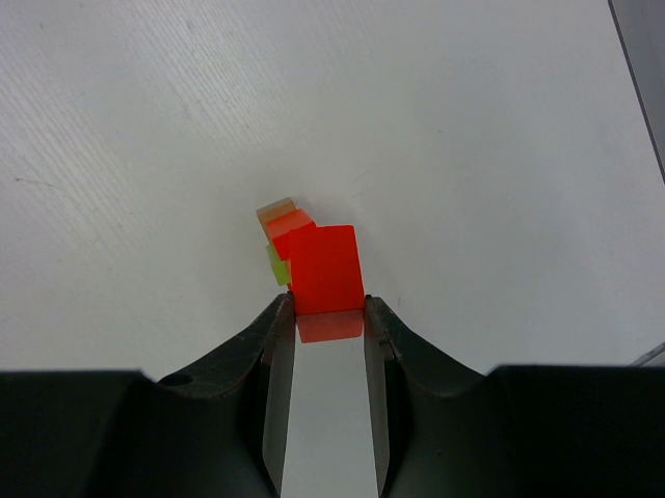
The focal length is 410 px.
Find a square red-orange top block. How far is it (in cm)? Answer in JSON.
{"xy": [326, 279], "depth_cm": 15.2}
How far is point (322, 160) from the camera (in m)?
0.279
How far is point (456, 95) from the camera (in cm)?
28.6
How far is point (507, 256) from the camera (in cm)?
32.1
